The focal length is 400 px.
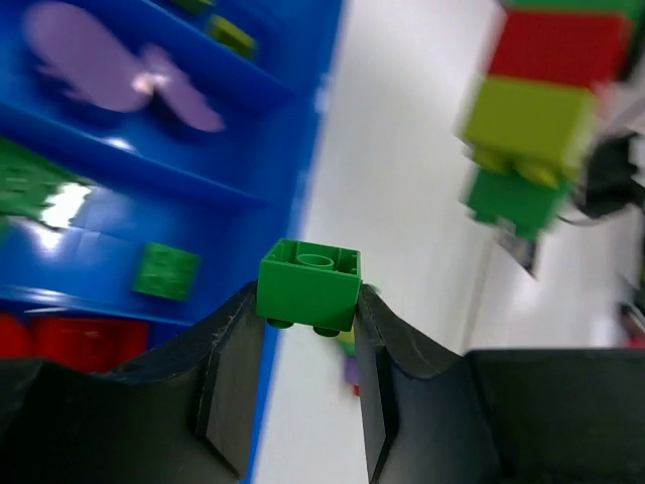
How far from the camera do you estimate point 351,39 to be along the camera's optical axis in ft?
1.288

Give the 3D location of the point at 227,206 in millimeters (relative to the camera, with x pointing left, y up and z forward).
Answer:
(69, 25, 274)

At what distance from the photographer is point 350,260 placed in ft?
0.484

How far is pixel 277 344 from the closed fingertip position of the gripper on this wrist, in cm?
8.7

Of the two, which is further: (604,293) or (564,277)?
(604,293)

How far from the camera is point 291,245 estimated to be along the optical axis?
0.492 ft

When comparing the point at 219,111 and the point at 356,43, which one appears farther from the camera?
the point at 356,43

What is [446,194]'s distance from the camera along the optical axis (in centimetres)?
47.7

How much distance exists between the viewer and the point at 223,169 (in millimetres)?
295

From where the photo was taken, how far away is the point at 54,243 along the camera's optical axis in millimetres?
227

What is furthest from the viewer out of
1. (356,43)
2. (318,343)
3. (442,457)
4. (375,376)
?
(356,43)

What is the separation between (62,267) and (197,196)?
0.289 feet

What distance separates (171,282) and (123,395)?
0.218m

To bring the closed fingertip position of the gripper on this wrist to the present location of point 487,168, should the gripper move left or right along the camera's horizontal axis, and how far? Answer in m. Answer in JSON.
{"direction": "right", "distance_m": 0.063}

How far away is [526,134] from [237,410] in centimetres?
10.7

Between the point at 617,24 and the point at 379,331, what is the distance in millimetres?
97

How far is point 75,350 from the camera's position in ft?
0.697

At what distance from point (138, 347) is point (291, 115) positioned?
17.9 centimetres

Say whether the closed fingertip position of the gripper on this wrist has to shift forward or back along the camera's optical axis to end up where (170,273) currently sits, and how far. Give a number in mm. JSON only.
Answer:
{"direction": "forward", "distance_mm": 101}

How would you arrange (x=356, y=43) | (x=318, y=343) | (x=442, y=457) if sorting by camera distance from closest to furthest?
(x=442, y=457) → (x=318, y=343) → (x=356, y=43)

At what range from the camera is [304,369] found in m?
0.336

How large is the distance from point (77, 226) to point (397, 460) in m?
0.237

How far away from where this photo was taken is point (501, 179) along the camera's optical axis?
0.137 metres

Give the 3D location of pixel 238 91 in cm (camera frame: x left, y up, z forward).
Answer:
(6.3, 10.9, 28.3)

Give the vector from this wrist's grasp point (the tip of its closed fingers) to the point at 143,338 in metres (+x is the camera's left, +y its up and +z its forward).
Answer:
(0.103, -0.039, 0.087)

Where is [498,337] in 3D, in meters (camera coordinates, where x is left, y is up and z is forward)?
(-0.230, -0.127, 0.526)
